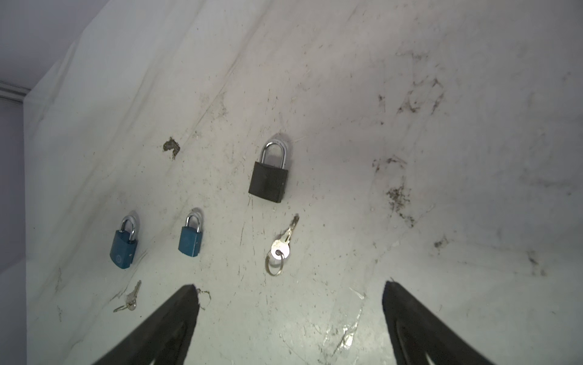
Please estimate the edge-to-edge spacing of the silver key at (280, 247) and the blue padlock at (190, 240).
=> 9cm.
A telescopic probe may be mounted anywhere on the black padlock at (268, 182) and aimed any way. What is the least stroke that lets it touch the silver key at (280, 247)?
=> 2cm.
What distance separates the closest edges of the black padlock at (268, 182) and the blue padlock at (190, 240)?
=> 8cm.
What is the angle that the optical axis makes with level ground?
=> 65°.
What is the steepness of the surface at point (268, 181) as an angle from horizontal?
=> 5°.
